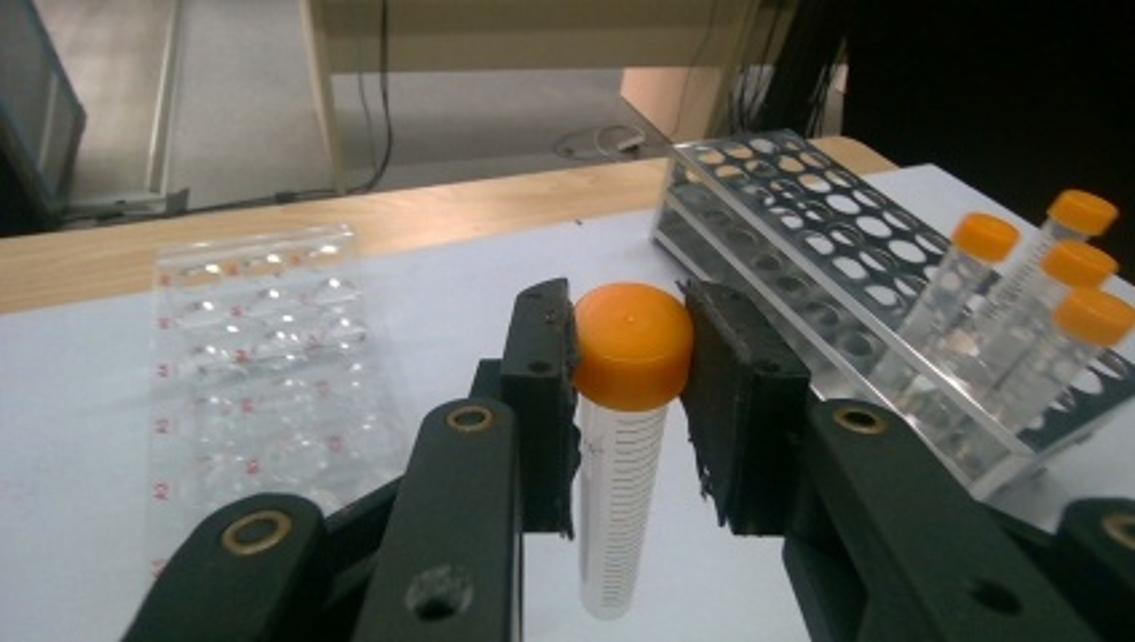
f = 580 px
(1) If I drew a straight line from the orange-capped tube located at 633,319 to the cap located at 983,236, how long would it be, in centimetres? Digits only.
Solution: 20.1
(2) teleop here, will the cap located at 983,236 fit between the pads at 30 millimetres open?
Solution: yep
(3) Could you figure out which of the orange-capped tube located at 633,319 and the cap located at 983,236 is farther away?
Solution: cap
